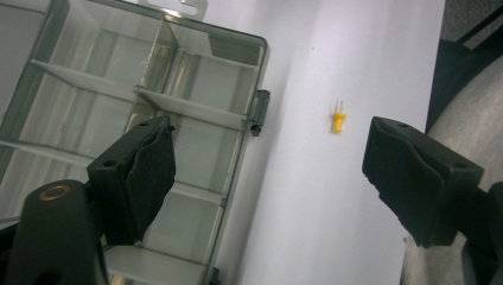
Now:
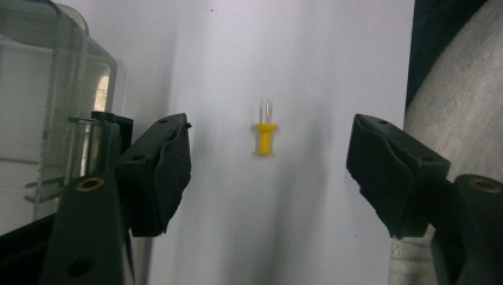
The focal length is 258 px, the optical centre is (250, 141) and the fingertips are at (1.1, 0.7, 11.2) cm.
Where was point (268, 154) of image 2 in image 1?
[338, 132]
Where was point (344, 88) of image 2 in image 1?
[387, 97]
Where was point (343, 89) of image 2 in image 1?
[387, 98]
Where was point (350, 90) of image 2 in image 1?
[391, 99]
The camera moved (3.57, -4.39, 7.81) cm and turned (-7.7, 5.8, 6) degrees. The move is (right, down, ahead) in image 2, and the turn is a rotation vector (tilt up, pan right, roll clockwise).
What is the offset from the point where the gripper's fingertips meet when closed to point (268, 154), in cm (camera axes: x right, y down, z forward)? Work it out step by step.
Same point in image 1: (338, 132)
Lens distortion: small
With the camera's turn undone = (338, 132) rotated by (7.7, -5.8, -6) degrees = (308, 90)
Parallax in y = 90 - 154 = -64 px
Pixels from centre = 90 - 141 = -51 px
Depth = (focal length · move down - pixels from centre · move ahead) / parallax = (258 · (-4.39) - (-51) · 7.81) / (-64) = (-1132.62 - (-398.31)) / (-64) = -734.31 / (-64) = 11.5 cm
Right of the camera = (x - centre x) · depth / focal length = (268 - 250) · 11.5 / 258 = 0.8 cm
Down from the camera = (y - centre y) · depth / focal length = (154 - 141) · 11.5 / 258 = 0.6 cm
From the fingertips = (right, down, depth) - fingertips = (0.8, 0.6, 11.5) - (1.1, 0.7, 11.2) = (-0.3, -0.1, 0.3) cm
If I closed now, would that point be between the fingertips? yes
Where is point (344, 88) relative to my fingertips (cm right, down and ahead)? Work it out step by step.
Same point in image 1: (387, 97)
Lens distortion: small
With the camera's turn undone = (387, 97) rotated by (7.7, -5.8, -6) degrees = (352, 50)
Parallax in y = 50 - 88 = -38 px
Pixels from centre = 50 - 141 = -91 px
Depth = (focal length · move down - pixels from centre · move ahead) / parallax = (258 · (-4.39) - (-91) · 7.81) / (-38) = (-1132.62 - (-710.71)) / (-38) = -421.91 / (-38) = 11.1 cm
Right of the camera = (x - centre x) · depth / focal length = (344 - 250) · 11.1 / 258 = 4.0 cm
Down from the camera = (y - centre y) · depth / focal length = (88 - 141) · 11.1 / 258 = -2.3 cm
From the fingertips = (right, down, depth) - fingertips = (4.0, -2.3, 11.1) - (1.1, 0.7, 11.2) = (2.9, -3.0, -0.1) cm
If I closed now, would that point be between the fingertips? no
